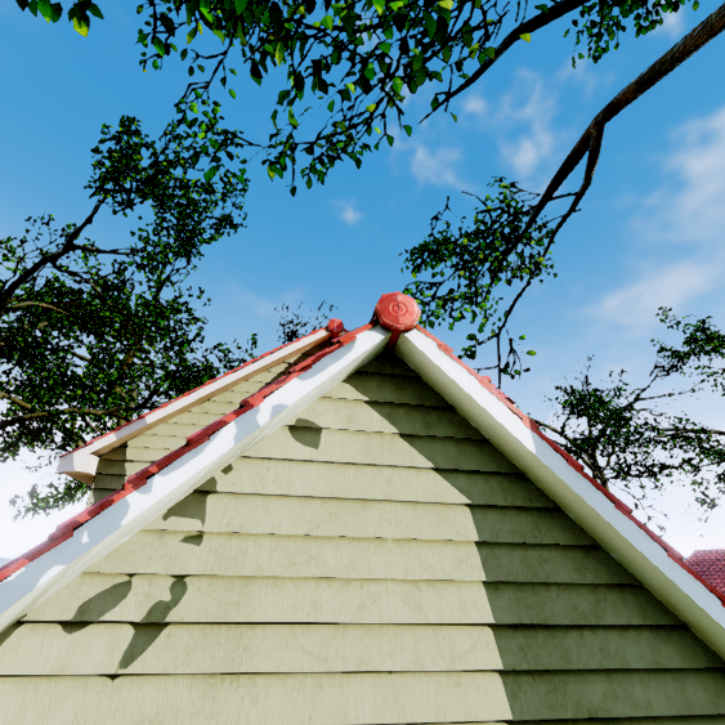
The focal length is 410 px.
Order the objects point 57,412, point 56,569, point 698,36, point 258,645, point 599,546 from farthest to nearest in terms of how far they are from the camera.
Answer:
point 57,412 → point 698,36 → point 599,546 → point 258,645 → point 56,569

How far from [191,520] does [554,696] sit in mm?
2552

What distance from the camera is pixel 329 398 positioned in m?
3.20

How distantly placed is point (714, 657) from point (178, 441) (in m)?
7.63

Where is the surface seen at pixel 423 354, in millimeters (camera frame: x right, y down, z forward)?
(467, -50, 3189)

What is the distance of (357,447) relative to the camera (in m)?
3.05

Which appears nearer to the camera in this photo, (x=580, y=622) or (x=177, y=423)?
(x=580, y=622)

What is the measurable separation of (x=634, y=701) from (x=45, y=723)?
11.3 ft

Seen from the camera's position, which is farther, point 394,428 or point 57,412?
point 57,412

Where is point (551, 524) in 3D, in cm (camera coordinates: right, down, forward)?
(141, 121, 303)

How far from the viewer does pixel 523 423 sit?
3.03 metres

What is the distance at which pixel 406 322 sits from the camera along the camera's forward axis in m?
3.19

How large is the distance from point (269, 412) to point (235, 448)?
1.05ft

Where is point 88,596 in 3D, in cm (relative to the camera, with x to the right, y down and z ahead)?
(-160, 138, 237)

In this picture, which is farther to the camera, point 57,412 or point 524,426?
point 57,412

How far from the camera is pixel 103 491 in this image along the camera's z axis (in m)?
7.07

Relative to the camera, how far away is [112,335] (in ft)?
72.5

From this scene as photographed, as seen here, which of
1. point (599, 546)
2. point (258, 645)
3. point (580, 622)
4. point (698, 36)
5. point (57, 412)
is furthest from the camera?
point (57, 412)

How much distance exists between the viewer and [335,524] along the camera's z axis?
2.78 m

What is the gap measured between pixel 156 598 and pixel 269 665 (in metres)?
0.78

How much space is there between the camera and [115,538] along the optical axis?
7.83ft

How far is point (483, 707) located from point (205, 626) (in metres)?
1.75

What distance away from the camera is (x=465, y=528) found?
291cm
